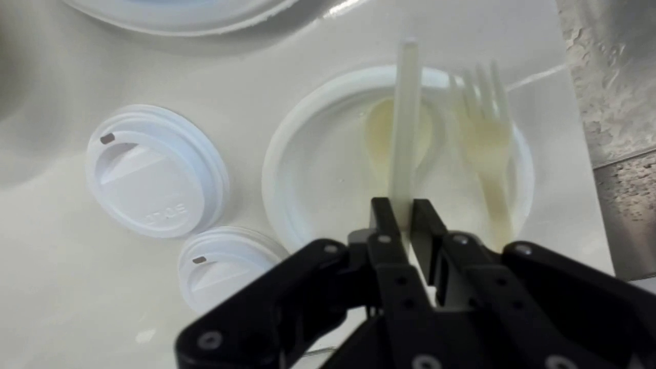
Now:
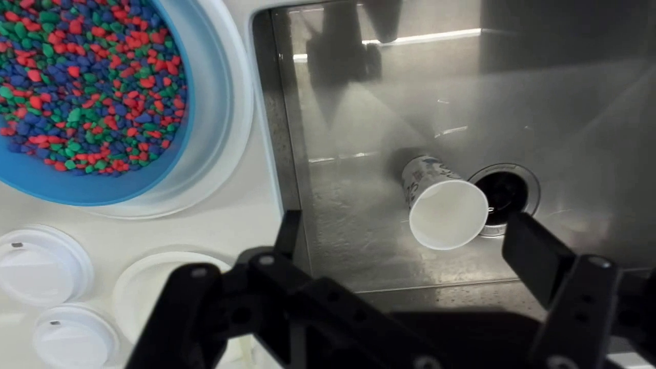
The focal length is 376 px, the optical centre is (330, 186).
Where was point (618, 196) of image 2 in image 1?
out of view
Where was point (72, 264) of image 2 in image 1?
[192, 155]
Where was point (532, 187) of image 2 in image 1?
out of view
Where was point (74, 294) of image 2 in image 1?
[210, 208]
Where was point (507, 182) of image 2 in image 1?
out of view
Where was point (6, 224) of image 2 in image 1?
[92, 119]
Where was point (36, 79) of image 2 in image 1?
out of view
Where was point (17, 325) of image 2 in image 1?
[158, 278]
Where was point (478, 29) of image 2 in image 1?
out of view
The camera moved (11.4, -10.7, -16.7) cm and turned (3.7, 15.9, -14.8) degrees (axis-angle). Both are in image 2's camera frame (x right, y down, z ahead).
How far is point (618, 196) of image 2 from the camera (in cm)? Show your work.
In image 1: out of view, so can't triangulate
Depth ≈ 53.8 cm
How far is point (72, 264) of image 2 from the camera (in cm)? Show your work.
In image 1: (192, 155)
Lens distortion: small
With the camera's turn undone = (192, 155) rotated by (-3.7, -15.9, 14.8) degrees = (71, 122)
Parallax in y = 122 - 264 = -142 px
Pixels from centre = 122 - 186 = -64 px
Depth = (focal length × move down - pixels from centre × move ahead) / parallax = (376 × (-10.7) - (-64) × (-16.7)) / (-142) = (-4023.2 - 1068.8) / (-142) = -5092 / (-142) = 35.9 cm
